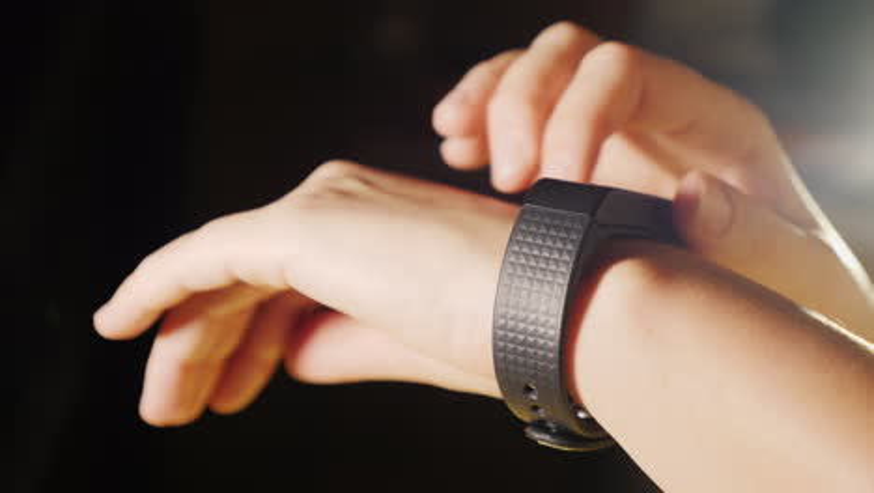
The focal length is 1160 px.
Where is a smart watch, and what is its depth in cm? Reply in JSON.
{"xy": [551, 295], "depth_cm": 25.4}
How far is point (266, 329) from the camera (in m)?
0.359
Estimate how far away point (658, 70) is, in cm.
34.2
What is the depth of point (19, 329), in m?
0.361
